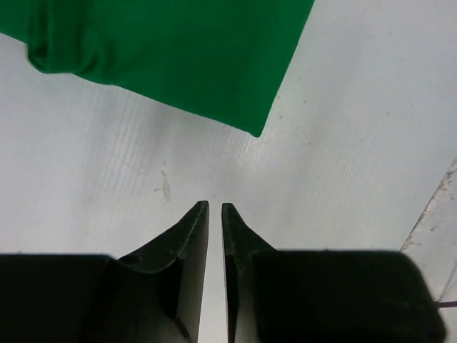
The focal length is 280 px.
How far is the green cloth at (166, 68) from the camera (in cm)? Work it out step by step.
Actual size ≈ 18.1 cm
Edge pixels: (36, 68), (286, 68)
Size in the image = 286 - 36 = 250 px
Distance = focal length × actual size / size in the image = 280 × 18.1 / 250 = 20.3 cm
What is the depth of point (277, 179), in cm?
26.9
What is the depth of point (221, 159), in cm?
25.2
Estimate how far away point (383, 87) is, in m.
0.256
